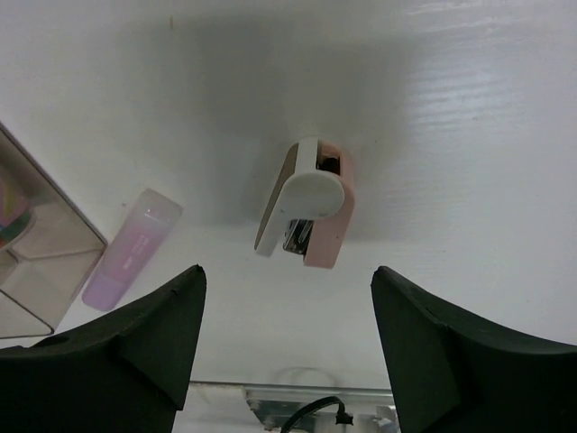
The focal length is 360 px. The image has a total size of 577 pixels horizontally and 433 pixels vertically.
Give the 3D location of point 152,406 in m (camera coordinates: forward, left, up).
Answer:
(0.091, 0.037, -0.048)

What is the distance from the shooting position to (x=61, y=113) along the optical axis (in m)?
0.159

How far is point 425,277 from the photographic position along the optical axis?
209mm

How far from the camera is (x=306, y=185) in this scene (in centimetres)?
14.0

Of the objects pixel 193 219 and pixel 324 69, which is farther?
pixel 193 219

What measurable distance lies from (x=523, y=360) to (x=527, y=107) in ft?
0.387

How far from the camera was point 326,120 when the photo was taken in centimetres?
14.8

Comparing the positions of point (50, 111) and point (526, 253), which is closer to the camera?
point (50, 111)

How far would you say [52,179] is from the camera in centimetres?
18.9

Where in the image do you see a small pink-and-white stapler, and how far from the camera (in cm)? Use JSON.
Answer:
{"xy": [306, 204], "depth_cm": 14.6}

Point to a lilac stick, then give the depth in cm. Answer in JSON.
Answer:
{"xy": [132, 248], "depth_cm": 19.9}

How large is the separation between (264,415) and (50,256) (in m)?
0.242

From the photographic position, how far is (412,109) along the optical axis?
14.0cm

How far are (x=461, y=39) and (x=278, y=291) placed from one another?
17.3 cm

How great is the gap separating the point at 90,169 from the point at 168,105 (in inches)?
2.47

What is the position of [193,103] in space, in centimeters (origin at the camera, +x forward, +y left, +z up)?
(14.9, 4.3, 5.0)

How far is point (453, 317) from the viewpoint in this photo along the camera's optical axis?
0.290 feet

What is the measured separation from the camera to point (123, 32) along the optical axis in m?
0.132
